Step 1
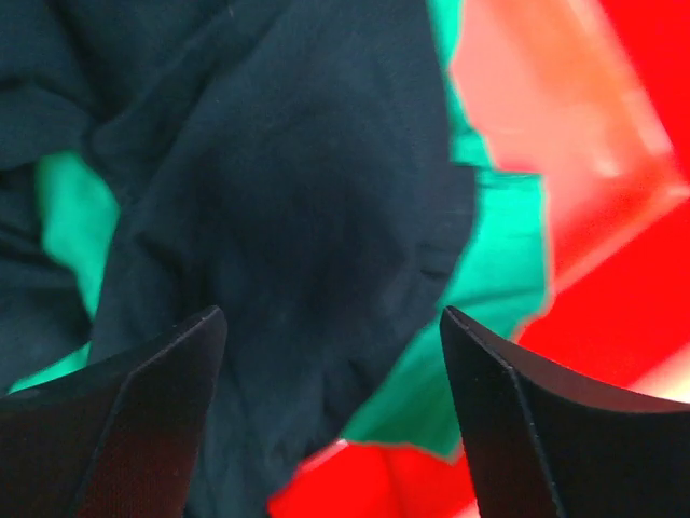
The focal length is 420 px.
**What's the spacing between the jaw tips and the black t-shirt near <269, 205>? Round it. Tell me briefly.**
The distance separating the black t-shirt near <269, 205> from the fingertips is 6 cm.

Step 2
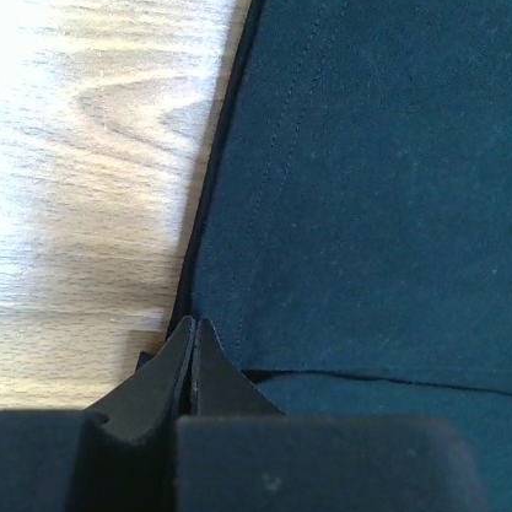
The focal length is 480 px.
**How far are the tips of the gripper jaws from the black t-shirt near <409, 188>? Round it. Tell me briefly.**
Distance from the claw tips to the black t-shirt near <409, 188> is estimated at 9 cm.

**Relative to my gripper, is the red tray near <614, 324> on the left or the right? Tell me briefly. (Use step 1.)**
Relative to my fingers, the red tray near <614, 324> is on my right.

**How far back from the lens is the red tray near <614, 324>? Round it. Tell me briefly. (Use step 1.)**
The red tray near <614, 324> has a depth from the camera of 18 cm.

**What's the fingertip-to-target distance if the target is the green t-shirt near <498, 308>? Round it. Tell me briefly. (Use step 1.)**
The green t-shirt near <498, 308> is located 10 cm from the end effector's fingertips.

